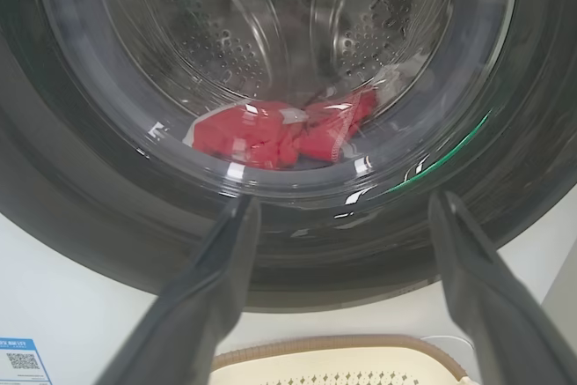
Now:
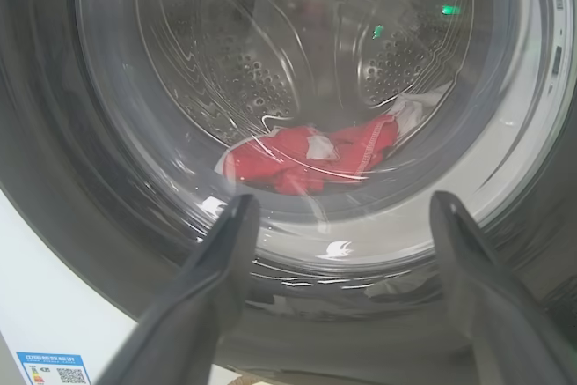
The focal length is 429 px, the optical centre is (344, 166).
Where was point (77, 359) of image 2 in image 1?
[29, 343]
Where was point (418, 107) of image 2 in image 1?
[397, 77]
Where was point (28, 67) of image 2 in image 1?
out of view
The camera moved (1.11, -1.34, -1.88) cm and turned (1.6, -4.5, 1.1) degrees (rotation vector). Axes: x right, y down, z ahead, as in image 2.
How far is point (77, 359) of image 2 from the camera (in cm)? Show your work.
Match in image 1: (29, 343)
Lens distortion: too large to triangulate
Depth by eye ≈ 43.5 cm
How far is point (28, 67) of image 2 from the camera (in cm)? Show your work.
Match in image 1: out of view, so can't triangulate
Depth by eye ≈ 27.5 cm
